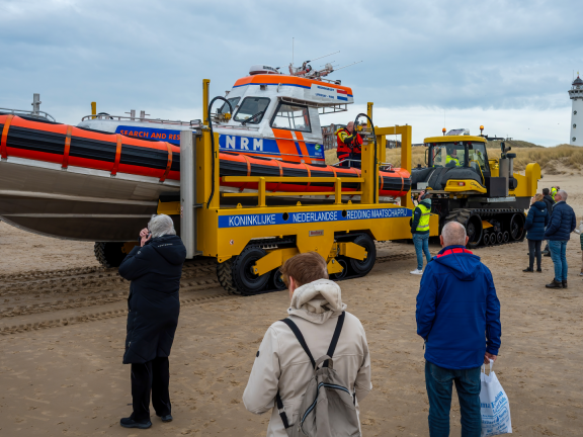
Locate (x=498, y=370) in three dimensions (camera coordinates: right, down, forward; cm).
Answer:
(186, 138, 501)

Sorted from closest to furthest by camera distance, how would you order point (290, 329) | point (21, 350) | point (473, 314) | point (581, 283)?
point (290, 329) → point (473, 314) → point (21, 350) → point (581, 283)

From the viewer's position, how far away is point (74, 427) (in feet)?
11.9

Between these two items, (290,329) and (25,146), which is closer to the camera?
(290,329)

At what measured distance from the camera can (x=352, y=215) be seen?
9.32 metres

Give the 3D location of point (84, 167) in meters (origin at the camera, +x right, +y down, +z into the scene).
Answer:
(-2.59, -0.64, 6.61)

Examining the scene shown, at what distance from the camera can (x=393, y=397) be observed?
4360 millimetres

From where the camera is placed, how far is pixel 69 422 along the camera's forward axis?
3.71 metres

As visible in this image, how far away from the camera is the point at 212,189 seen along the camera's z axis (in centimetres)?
733

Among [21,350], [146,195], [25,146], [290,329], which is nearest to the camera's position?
[290,329]

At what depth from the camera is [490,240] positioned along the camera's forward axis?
577 inches

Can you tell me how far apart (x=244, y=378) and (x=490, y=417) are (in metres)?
2.16

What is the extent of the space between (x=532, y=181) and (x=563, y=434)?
1385 cm

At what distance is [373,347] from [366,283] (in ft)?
11.9

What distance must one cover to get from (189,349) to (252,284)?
2.54 m

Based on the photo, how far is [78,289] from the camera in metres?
8.10

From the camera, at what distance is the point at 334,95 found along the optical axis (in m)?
10.2

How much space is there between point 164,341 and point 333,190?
244 inches

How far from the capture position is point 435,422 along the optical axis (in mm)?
3133

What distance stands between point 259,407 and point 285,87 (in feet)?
26.2

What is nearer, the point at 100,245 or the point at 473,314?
the point at 473,314

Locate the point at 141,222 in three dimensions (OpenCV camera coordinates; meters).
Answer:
(-2.31, 0.05, 8.16)

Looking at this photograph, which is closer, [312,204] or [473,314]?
[473,314]
